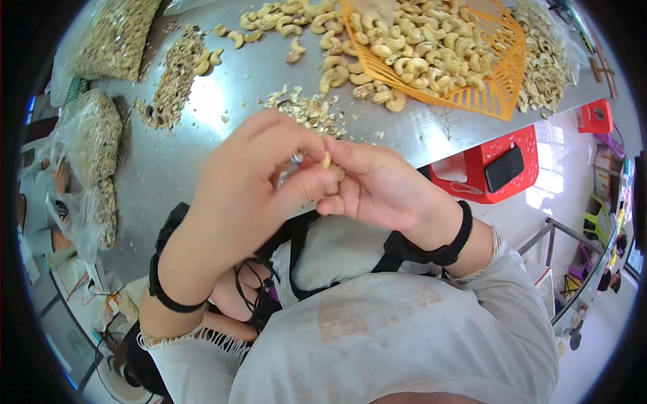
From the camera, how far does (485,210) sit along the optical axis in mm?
1043

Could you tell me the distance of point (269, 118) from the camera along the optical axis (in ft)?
0.375

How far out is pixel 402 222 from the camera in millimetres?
177

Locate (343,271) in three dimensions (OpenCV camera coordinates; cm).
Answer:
(1.3, 8.9, 25.9)

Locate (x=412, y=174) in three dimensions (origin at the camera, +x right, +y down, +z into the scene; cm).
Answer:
(6.4, -2.3, 15.7)

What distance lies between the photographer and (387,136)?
0.216 metres

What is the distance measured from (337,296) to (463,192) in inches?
21.23

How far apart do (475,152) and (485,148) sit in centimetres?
3.0

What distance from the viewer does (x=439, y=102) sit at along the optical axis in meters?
0.155

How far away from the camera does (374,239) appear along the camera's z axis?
27.0 cm

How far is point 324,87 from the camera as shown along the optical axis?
0.195m

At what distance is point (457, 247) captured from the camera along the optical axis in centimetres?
18.7

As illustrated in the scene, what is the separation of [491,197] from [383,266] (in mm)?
431

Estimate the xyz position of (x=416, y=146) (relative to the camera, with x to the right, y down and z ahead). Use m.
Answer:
(0.094, -0.065, 0.218)

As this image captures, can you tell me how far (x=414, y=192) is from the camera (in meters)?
0.157

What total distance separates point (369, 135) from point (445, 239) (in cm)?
13.5
